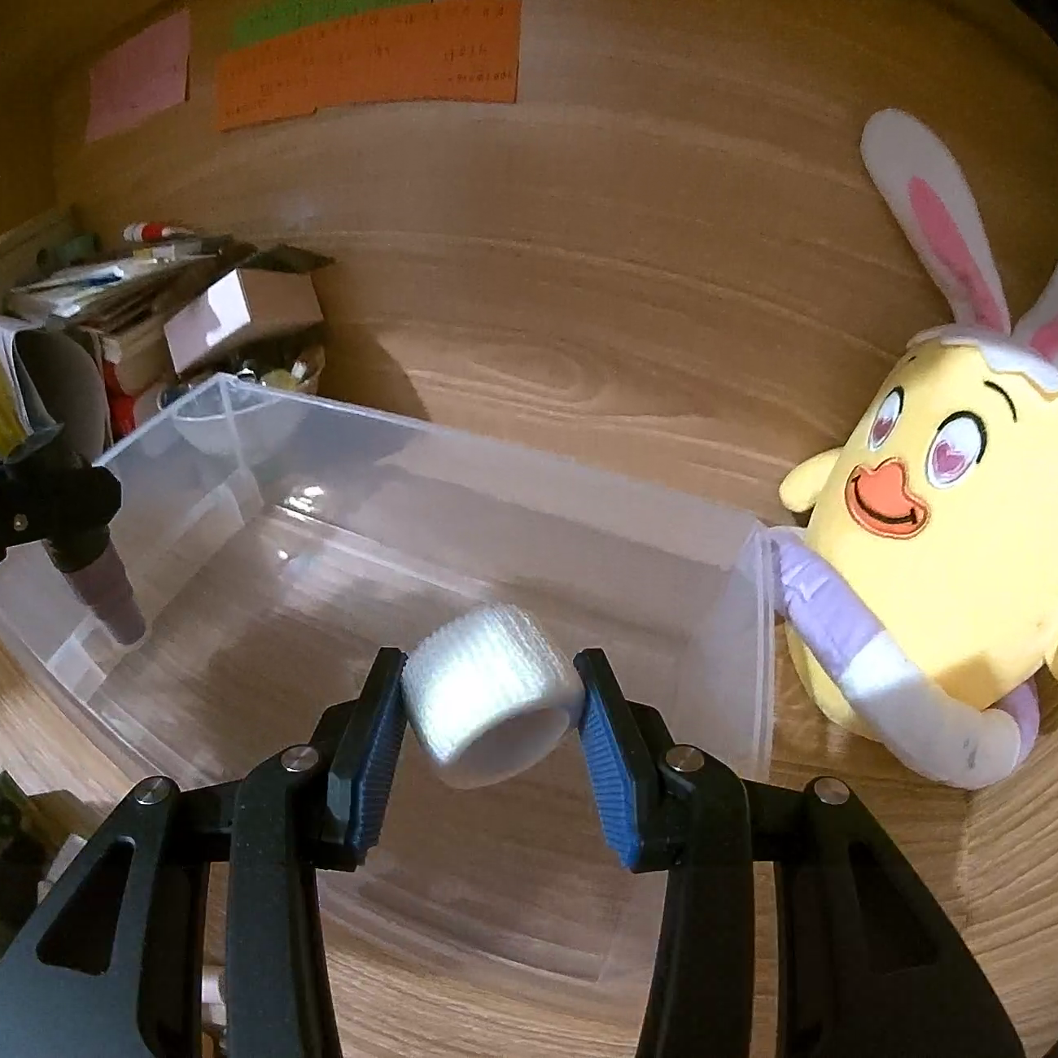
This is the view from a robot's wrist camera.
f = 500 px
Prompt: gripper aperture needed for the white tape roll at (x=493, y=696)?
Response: Probably around 3.4 centimetres.

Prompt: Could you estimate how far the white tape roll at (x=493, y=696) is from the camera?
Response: 9.2 centimetres from the camera.

